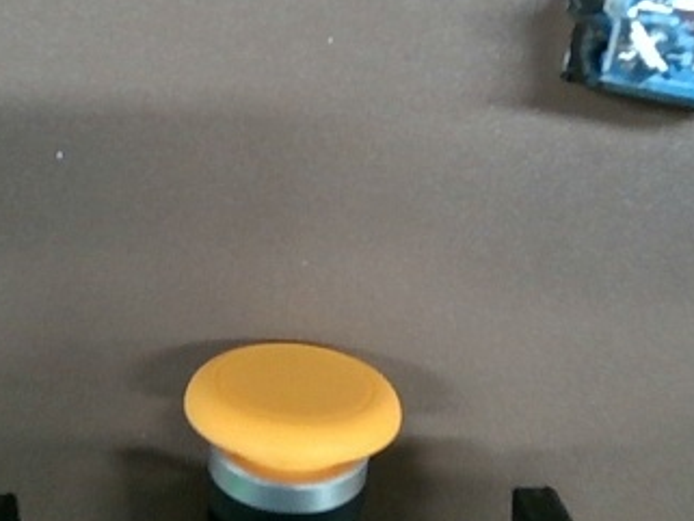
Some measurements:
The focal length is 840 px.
Depth estimate for the yellow-capped button at (286, 426), please. Give it in inches.

6

Using depth, how far is the spot at pixel (96, 478) from the yellow-capped button at (286, 426)? Give it in inches.

2

Find the distance between the spot at pixel (290, 98) and the spot at pixel (491, 238). Give it in inches.

2

